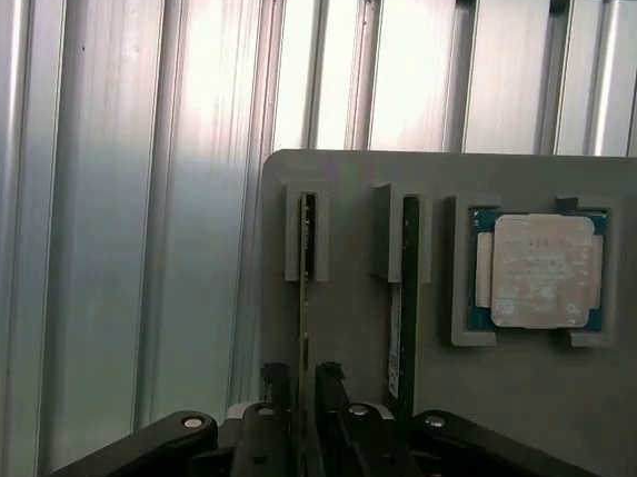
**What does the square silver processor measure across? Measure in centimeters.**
4.8 cm

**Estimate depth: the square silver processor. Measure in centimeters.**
16.4 cm

